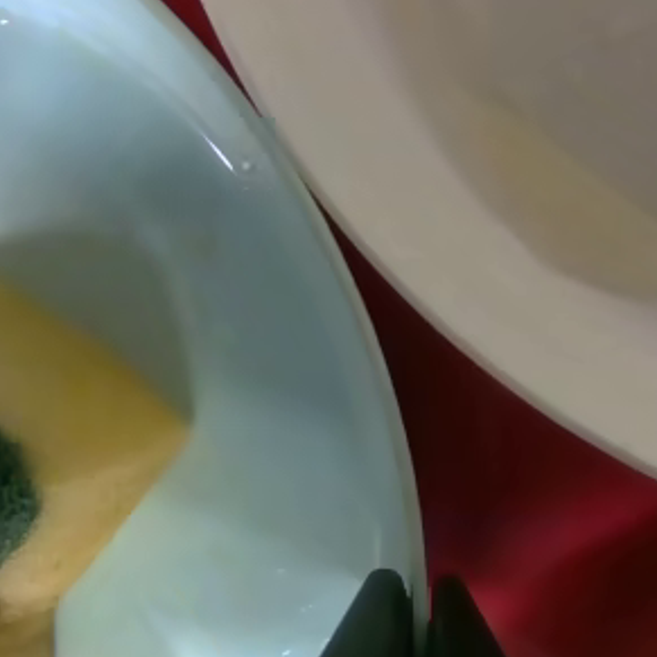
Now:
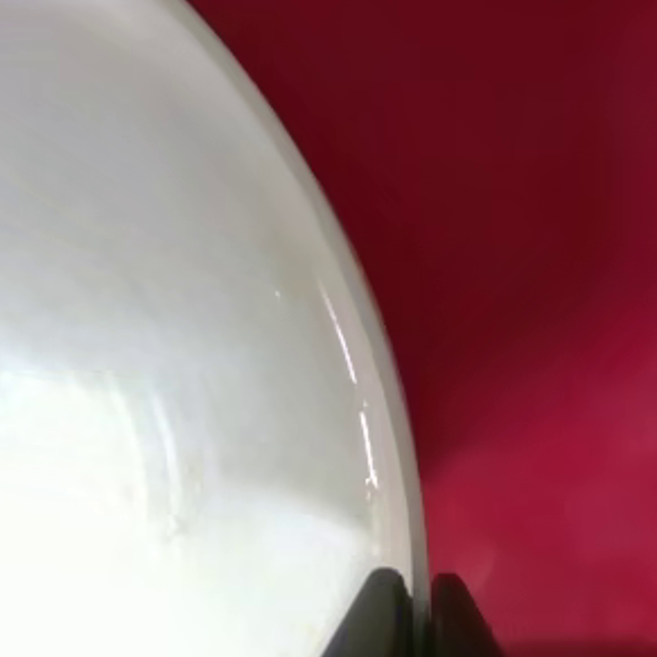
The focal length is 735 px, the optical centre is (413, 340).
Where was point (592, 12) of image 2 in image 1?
out of view
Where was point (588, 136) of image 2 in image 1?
out of view
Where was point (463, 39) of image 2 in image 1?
out of view
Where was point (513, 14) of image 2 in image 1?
out of view
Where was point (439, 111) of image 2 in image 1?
out of view
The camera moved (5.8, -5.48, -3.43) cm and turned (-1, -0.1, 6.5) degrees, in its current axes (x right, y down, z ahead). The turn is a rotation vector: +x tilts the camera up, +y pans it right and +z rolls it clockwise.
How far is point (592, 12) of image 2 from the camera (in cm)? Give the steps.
In image 1: out of view, so can't triangulate
Depth by eye ≈ 9.8 cm
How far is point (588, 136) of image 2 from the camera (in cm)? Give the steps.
In image 1: out of view, so can't triangulate
Depth by eye ≈ 10.1 cm
